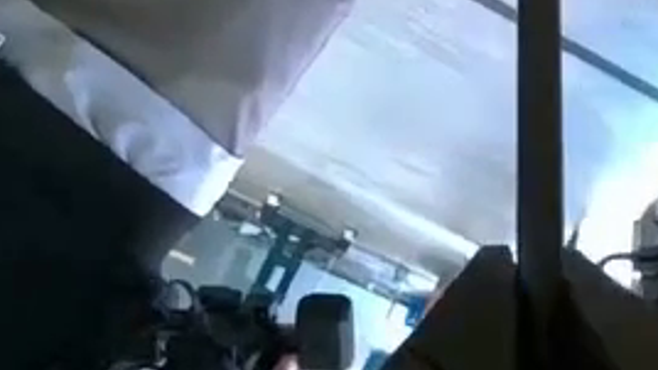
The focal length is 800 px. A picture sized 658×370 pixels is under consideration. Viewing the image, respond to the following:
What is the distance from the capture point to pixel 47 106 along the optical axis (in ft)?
1.969

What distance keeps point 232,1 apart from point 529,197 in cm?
56.0

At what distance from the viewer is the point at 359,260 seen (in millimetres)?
4033

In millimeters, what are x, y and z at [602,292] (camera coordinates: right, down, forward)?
(30, 12, 86)

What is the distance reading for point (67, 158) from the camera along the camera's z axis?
59.7 cm

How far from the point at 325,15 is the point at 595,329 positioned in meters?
0.622

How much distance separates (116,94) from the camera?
0.609 meters

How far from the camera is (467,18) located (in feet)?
6.409

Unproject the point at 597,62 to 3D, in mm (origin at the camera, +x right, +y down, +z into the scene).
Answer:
(715, -327, 2032)

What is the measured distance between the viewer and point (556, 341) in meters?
0.089

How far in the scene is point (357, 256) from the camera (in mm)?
4043

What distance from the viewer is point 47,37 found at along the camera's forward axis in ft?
1.963

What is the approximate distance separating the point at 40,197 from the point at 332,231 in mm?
3636

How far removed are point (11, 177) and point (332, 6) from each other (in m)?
0.279

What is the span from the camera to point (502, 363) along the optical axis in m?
0.071

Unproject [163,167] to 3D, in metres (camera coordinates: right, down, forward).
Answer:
(-0.121, -0.014, 0.630)
